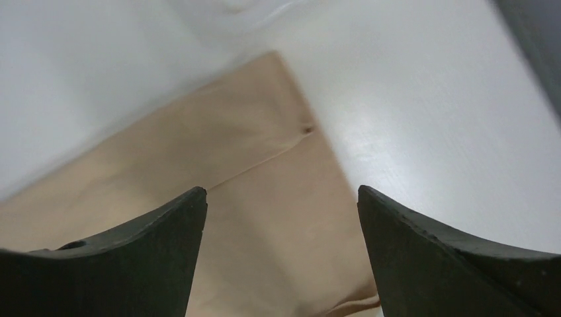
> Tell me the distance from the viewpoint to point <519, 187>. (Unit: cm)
I'd estimate 29.1 cm.
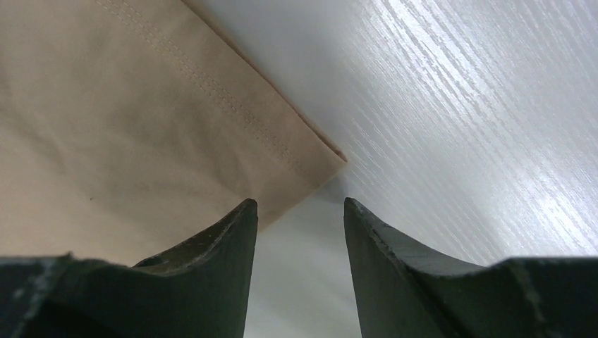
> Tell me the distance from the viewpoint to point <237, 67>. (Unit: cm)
I'd estimate 13.0 cm.
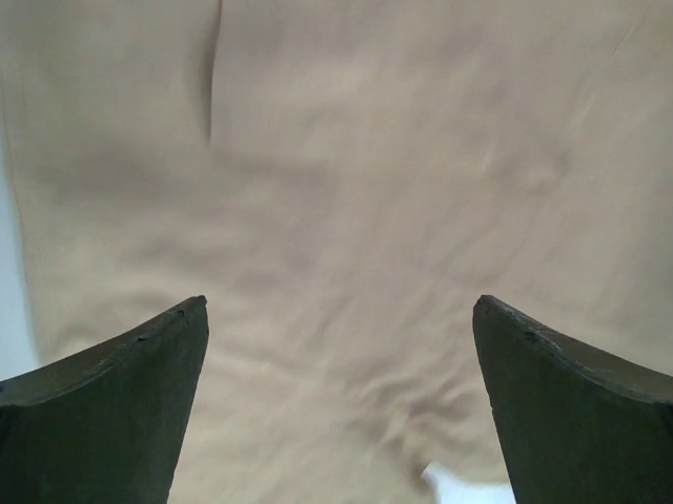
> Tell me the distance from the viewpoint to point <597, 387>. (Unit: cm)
I'd estimate 7.6 cm.
